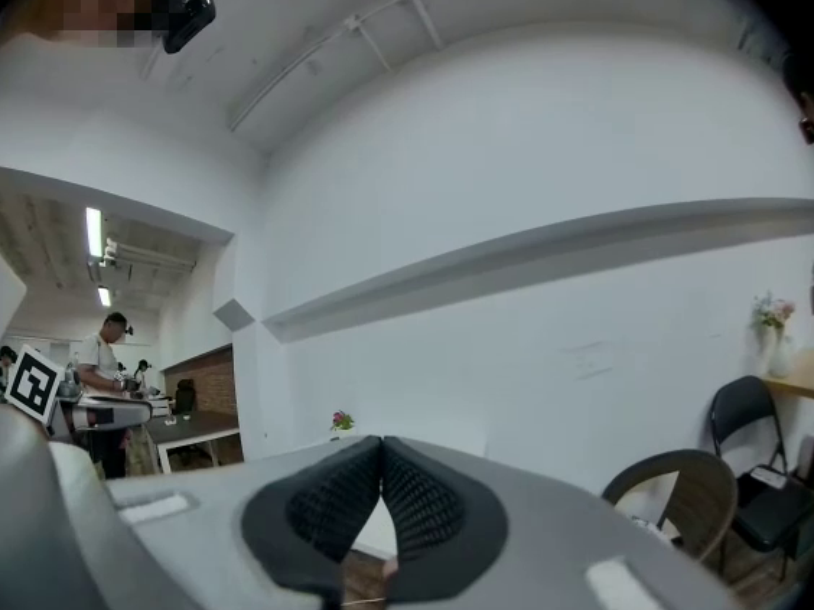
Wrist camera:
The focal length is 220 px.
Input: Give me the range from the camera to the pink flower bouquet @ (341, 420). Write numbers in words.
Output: One hundred two centimetres.
